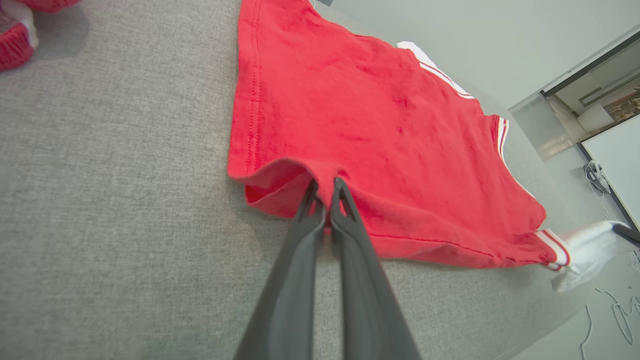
Would you say pixel 571,154 is behind pixel 176,212, depth-wise, from the camera's view? Format: JSON
Answer:
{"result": true}
What's the camera-distance offset of pixel 181,107 beyond pixel 72,229 (mm)? Format: JSON
Answer:
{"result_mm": 49}
How far into the scene is pixel 89,88, counting from the camera (mm)? Format: JSON
Answer:
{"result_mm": 134}
Depth to pixel 67,57, please. [mm] Format: JSON
Answer:
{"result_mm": 136}
please estimate depth for pixel 476,337
[mm] Format: JSON
Answer:
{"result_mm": 212}
Can you estimate how far pixel 67,57 is from pixel 176,212 (mm)? Format: JSON
Answer:
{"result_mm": 115}
